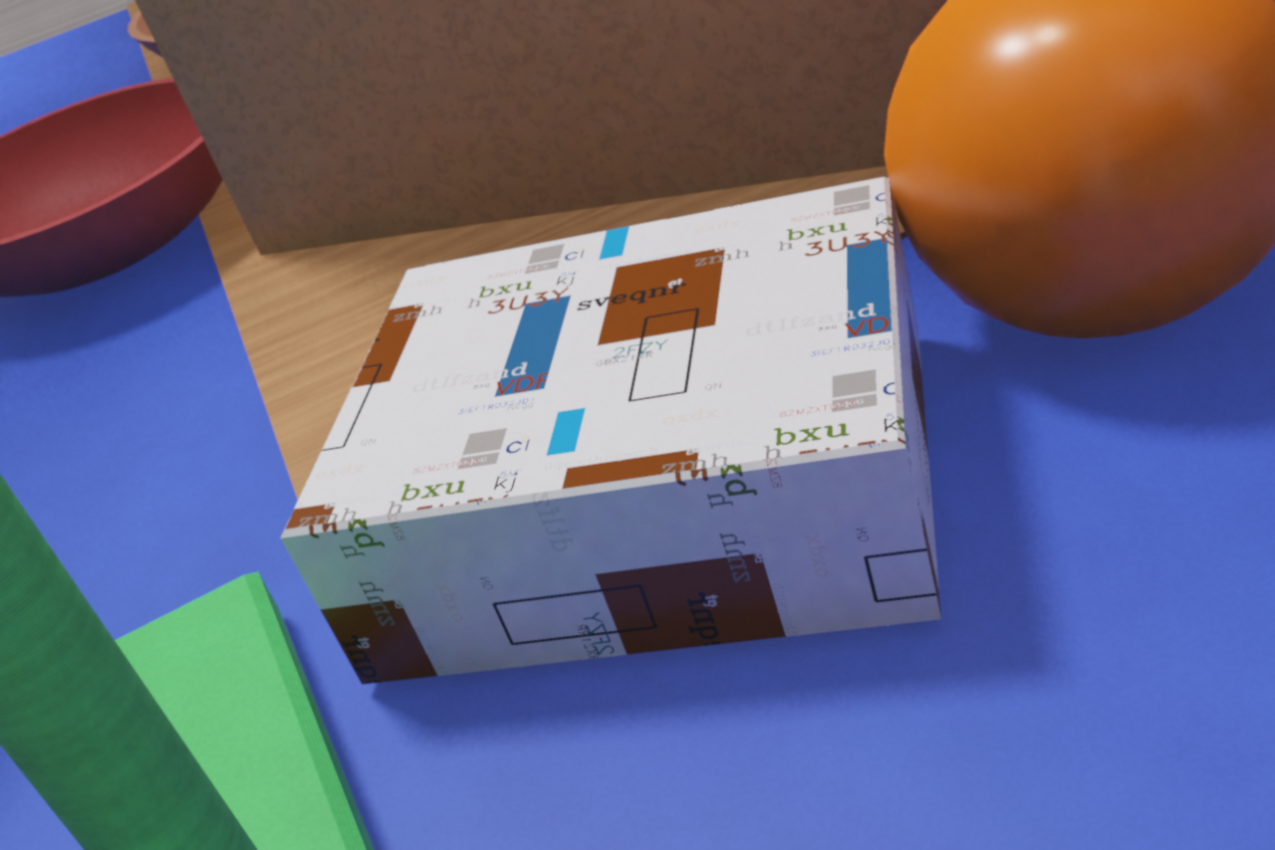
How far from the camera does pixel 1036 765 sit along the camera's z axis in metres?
0.170

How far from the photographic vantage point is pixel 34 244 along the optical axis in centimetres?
33.6

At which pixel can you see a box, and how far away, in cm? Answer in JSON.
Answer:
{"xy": [632, 447], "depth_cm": 18.9}

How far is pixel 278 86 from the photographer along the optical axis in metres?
0.323

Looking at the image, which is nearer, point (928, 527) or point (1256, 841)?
point (1256, 841)

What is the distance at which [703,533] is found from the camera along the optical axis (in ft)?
0.611

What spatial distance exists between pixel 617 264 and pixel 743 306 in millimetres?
30

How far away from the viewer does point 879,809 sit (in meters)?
0.171

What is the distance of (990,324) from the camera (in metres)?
0.246

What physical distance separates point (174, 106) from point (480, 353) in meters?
0.232

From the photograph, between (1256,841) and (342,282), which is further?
(342,282)

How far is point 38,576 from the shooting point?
0.408 feet

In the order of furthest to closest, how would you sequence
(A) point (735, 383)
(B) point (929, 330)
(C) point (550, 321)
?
(B) point (929, 330)
(C) point (550, 321)
(A) point (735, 383)

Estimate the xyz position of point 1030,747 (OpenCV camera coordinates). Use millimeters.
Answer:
(48, 40, 173)

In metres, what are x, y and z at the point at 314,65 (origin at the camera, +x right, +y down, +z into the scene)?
(-0.073, -0.082, 0.318)

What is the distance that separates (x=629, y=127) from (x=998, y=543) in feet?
0.478

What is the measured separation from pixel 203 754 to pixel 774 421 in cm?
9.2

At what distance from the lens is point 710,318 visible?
210 millimetres
